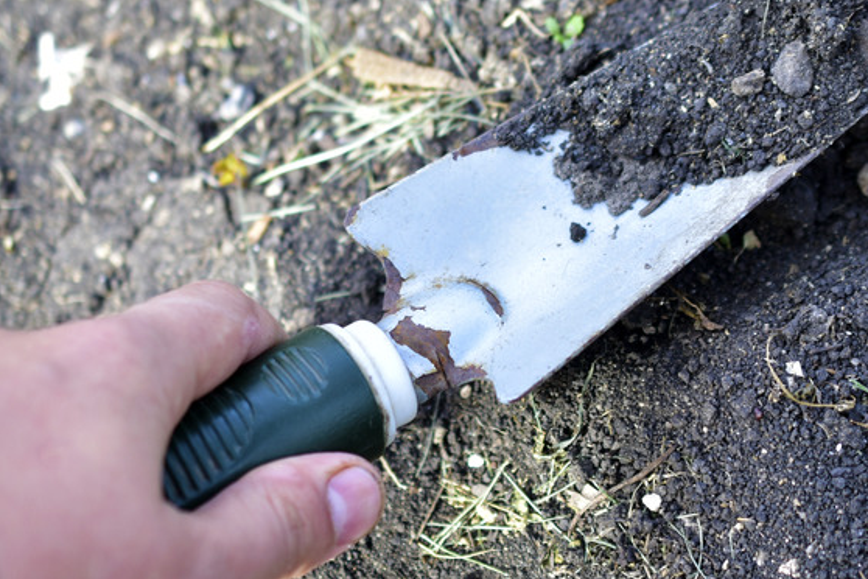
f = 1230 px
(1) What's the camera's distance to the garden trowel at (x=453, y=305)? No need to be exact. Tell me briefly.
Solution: Maybe 340 mm.
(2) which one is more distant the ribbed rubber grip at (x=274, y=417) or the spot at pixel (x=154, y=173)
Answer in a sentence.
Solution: The spot at pixel (x=154, y=173) is the farther one.
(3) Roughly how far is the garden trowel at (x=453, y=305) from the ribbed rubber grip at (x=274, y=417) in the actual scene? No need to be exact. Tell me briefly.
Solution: Around 67 mm, point to point.
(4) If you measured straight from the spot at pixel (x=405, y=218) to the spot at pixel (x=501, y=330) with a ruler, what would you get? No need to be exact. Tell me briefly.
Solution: Somewhere around 42 mm.
